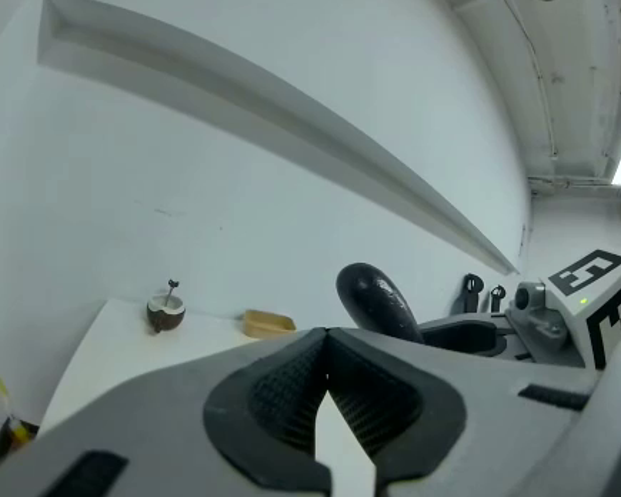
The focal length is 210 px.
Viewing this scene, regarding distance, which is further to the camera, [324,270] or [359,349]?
[324,270]

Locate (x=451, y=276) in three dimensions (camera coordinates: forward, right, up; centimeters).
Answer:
(155.0, 113.2, -24.8)

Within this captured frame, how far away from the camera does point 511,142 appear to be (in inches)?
73.46

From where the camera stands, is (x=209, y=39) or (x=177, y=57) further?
(x=177, y=57)

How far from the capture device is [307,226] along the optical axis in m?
0.801

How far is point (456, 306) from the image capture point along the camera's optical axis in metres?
1.736

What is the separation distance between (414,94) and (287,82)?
0.671 metres

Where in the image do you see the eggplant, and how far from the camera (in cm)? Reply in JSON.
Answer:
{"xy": [376, 299], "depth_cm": 15.5}

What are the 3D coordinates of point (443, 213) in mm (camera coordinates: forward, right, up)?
(1287, 890, 221)

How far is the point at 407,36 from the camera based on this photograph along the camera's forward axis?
2.345 feet

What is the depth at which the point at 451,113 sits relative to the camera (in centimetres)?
99.0

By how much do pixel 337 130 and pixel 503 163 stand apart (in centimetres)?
218.9

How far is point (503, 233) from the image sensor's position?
1.883m

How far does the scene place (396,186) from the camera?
1024 millimetres

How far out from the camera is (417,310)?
1349 mm

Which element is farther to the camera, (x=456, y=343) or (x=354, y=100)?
(x=354, y=100)

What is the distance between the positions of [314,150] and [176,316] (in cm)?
69.7

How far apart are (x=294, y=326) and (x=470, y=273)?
6.240ft
